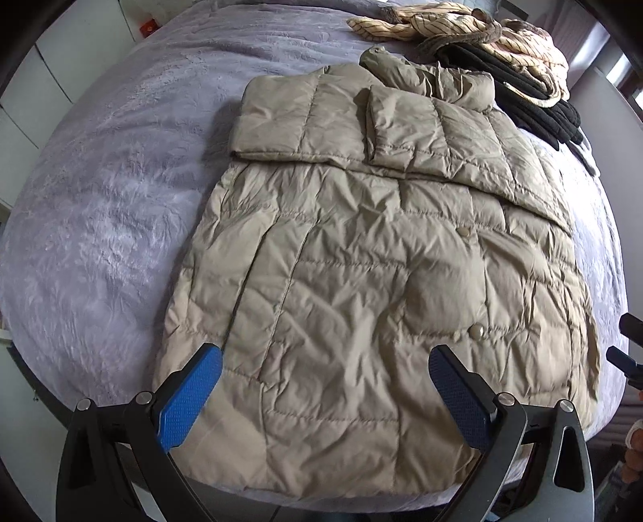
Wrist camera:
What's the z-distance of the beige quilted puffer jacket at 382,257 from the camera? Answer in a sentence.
The depth at the beige quilted puffer jacket at 382,257 is 205 millimetres.
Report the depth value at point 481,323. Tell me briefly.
The picture puts point 481,323 at a depth of 188 millimetres.
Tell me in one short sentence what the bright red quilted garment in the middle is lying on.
The quilted garment is beige rather than red, and it is lying on a pale purple-grey cloth surface.
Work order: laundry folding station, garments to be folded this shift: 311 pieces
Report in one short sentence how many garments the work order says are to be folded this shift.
The work order calls for 311 pieces to be folded this shift.
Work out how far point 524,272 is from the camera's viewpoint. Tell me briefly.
The picture puts point 524,272 at a depth of 207 millimetres.
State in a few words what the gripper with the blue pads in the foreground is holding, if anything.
Nothing, its jaws are open
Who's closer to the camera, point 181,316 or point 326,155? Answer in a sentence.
Between point 181,316 and point 326,155, the one that comes first in depth is point 181,316.
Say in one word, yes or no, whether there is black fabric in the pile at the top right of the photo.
Yes
